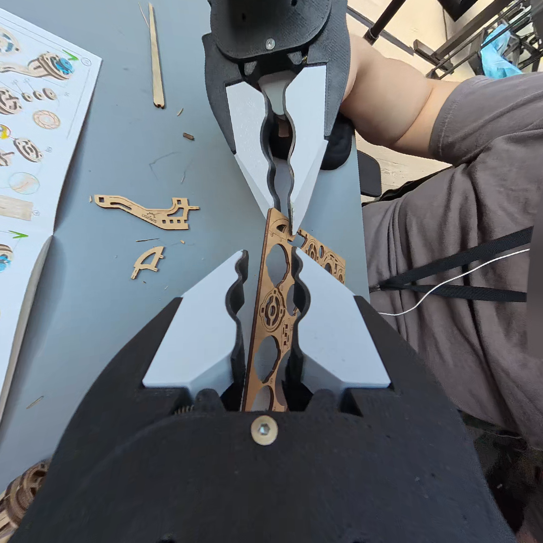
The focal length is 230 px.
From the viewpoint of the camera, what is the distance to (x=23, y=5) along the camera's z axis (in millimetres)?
167

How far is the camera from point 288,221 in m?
0.171

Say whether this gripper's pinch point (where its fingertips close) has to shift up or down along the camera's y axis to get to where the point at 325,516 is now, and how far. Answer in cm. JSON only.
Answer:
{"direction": "down", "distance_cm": 5.6}

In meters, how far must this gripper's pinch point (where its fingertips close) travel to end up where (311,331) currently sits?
0.083

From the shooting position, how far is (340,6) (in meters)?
0.129

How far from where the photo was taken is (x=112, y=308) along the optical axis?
179 mm

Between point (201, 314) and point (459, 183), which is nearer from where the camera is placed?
point (201, 314)

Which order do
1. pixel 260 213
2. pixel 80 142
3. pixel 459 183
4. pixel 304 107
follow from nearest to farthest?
pixel 304 107, pixel 80 142, pixel 260 213, pixel 459 183

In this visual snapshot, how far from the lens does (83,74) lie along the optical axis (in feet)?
0.594

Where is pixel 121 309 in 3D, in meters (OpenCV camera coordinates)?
(-0.120, 0.030, 0.182)

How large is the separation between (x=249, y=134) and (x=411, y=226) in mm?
287

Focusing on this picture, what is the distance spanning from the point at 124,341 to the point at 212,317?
0.141m

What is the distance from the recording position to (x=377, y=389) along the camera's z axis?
0.203ft

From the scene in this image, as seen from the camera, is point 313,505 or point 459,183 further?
point 459,183

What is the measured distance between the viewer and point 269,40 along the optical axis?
0.136m

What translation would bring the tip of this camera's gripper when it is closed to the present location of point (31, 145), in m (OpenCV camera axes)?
(-0.168, -0.074, 0.007)

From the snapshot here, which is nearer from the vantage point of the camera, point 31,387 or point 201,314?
point 201,314

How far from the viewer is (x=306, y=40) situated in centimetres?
13.2

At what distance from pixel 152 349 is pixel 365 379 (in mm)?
65

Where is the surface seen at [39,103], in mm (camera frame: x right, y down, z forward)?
(-168, -122, 165)

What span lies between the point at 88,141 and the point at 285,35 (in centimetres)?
16.4

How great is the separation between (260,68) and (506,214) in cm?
30.2

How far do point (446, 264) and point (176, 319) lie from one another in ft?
1.077

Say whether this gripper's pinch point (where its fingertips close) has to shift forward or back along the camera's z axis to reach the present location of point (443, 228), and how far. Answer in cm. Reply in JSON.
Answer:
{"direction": "forward", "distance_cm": 15.3}

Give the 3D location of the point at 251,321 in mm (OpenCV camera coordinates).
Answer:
(-20, 51, 233)

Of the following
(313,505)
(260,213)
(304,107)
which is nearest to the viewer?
(313,505)

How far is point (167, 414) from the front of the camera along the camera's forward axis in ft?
0.186
